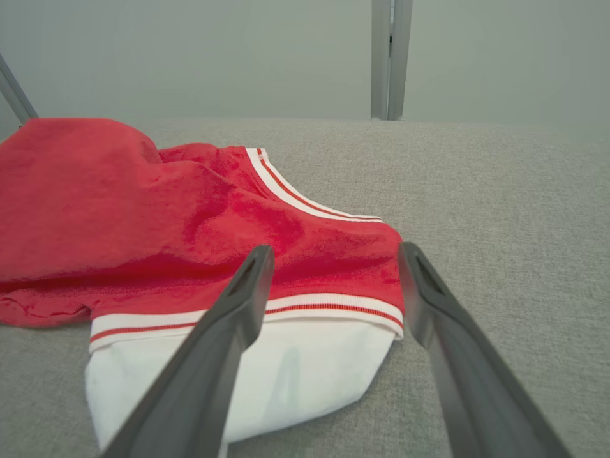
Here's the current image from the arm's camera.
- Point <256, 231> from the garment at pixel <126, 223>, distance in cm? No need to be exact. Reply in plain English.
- Looks like 7 cm.
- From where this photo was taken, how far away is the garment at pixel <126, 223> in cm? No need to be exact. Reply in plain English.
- Depth: 18 cm.
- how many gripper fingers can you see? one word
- Two
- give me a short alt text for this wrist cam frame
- Gripper over crumpled striped-trim fabric
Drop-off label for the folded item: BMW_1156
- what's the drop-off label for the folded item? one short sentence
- The drop-off label is BMW_1156.
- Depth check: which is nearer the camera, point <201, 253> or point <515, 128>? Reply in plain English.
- Point <201, 253> is in front.
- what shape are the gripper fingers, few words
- Long and tapered, narrowing toward tips
